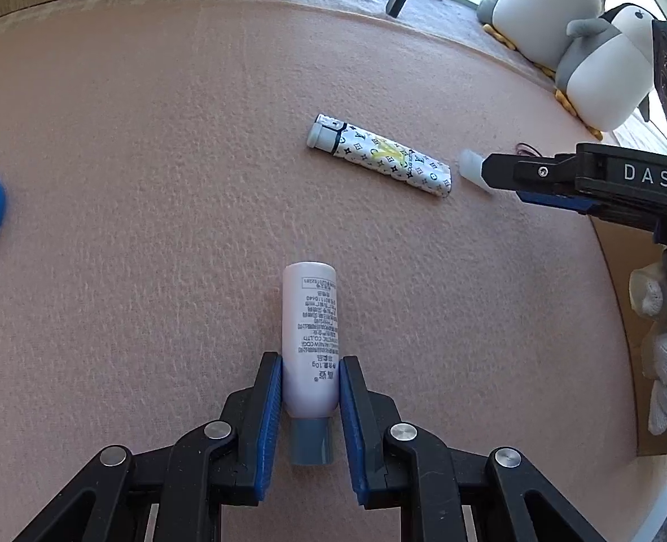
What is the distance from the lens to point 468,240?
185 millimetres

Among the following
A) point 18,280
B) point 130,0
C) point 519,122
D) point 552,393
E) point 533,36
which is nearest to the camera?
point 18,280

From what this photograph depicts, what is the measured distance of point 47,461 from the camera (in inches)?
3.25

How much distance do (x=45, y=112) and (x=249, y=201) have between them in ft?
0.464

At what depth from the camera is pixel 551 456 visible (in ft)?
0.497

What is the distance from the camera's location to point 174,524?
46 mm

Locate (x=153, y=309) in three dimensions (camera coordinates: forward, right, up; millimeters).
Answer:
(120, -69, -15)

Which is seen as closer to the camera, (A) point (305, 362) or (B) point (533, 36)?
(A) point (305, 362)

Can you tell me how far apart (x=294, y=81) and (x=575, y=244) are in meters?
0.238

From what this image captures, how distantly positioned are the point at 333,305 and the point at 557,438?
0.163 m

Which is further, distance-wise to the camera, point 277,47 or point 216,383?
point 277,47

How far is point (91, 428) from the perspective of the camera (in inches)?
3.75

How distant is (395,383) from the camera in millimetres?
140

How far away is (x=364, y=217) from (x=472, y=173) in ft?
0.293

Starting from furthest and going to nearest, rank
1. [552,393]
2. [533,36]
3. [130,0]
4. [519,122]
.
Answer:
1. [533,36]
2. [519,122]
3. [130,0]
4. [552,393]

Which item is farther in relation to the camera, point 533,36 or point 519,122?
point 533,36

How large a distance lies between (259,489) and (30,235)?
0.142 m

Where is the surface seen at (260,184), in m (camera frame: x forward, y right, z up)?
(0.156, -0.034, 0.040)

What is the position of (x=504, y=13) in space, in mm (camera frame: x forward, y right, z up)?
(339, 243, 352)

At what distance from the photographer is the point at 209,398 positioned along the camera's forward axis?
0.115 metres

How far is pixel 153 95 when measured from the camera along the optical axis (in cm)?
15.7

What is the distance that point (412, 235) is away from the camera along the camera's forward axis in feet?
0.566

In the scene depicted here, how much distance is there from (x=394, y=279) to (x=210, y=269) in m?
0.082
